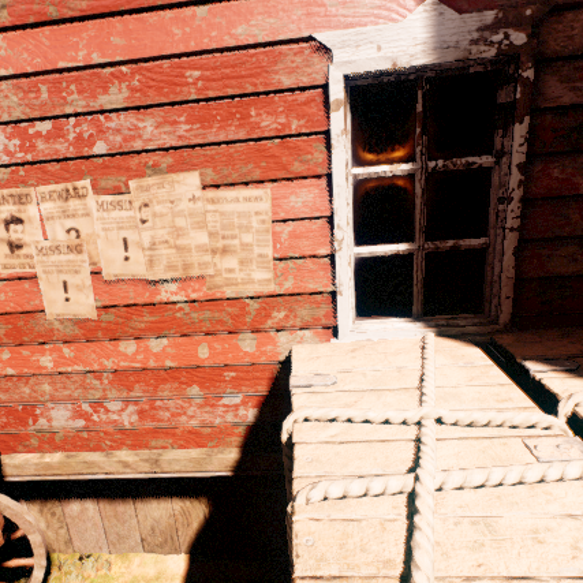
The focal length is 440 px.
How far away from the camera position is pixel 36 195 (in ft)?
7.72

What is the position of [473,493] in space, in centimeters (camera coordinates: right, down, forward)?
(55, 62, 137)

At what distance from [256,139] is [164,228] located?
2.25 feet

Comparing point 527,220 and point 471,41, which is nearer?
point 471,41

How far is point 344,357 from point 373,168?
3.32 ft

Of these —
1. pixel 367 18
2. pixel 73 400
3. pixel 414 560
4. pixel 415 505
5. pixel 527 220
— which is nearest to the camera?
pixel 414 560

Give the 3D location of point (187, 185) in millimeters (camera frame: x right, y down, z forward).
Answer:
(-569, -570, 2331)

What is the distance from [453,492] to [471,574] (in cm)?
29

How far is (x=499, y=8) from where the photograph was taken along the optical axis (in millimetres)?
2151

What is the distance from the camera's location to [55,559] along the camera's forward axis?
3.19 m

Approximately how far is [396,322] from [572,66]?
1488 millimetres

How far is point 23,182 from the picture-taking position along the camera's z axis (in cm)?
234

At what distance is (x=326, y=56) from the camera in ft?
7.22

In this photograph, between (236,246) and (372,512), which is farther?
(236,246)

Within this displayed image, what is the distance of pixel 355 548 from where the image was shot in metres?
1.18

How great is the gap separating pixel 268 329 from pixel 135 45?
1644 mm

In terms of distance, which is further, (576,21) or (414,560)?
(576,21)

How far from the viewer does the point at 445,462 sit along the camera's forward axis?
151cm

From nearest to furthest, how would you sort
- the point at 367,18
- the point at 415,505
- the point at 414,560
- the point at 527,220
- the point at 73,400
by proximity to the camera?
the point at 414,560
the point at 415,505
the point at 367,18
the point at 527,220
the point at 73,400

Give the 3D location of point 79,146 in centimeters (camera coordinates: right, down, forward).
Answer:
(-115, -78, 229)

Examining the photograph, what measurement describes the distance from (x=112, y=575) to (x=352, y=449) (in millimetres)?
2624

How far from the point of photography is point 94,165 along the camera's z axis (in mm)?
2328

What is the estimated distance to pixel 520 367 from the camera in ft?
7.11
